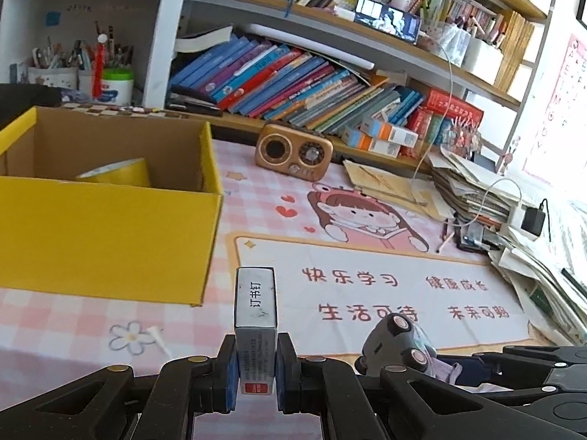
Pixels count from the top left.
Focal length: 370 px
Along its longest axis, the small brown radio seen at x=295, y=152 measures 139 mm.
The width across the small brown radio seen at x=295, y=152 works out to 85 mm.
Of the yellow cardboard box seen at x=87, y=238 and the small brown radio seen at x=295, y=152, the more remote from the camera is the small brown radio.
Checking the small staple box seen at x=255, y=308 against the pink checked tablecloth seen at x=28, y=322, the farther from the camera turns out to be the pink checked tablecloth.
